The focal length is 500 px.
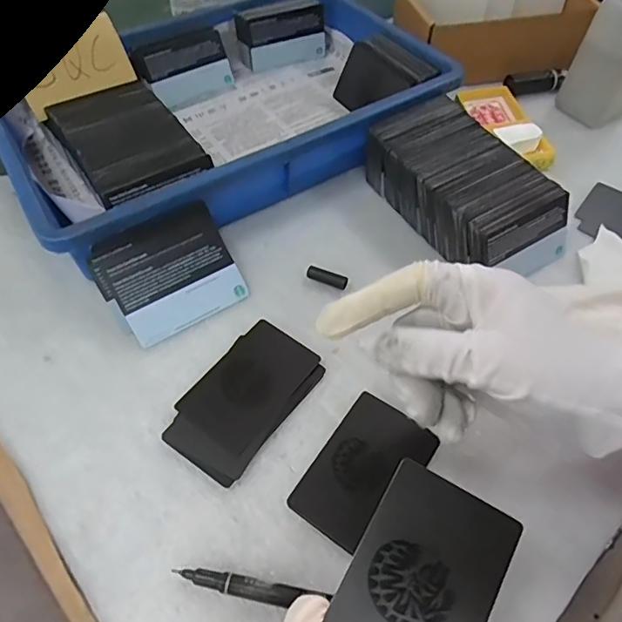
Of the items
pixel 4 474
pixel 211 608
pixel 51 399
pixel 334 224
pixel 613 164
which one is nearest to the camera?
pixel 211 608

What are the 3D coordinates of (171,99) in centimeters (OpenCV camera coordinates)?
(-14.0, -21.1, 50.2)

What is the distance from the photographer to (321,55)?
0.55 m

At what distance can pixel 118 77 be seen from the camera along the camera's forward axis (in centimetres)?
43.6

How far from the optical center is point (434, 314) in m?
0.24

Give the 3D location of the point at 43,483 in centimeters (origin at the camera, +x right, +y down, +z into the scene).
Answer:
(-15.5, 9.9, 29.0)

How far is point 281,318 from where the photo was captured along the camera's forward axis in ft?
1.18

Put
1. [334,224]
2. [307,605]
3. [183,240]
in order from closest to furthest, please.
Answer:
[307,605], [183,240], [334,224]

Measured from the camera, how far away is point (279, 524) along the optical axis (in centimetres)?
27.9

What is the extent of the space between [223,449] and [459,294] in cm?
16.2

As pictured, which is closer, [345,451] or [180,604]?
[180,604]

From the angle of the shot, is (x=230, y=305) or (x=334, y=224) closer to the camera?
(x=230, y=305)

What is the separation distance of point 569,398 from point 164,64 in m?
0.46

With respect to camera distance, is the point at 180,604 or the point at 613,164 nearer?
the point at 180,604

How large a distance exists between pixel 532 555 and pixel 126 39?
0.52m

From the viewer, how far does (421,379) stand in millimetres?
229

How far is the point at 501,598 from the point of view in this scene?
25.5 cm

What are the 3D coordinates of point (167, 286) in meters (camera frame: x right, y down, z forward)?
(-0.101, -0.017, 0.352)

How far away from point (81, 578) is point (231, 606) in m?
0.08

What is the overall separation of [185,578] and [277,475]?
0.07 metres

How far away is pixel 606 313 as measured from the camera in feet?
1.16

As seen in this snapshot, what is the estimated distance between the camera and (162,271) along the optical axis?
35.2cm

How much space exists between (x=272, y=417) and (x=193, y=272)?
12.2 centimetres
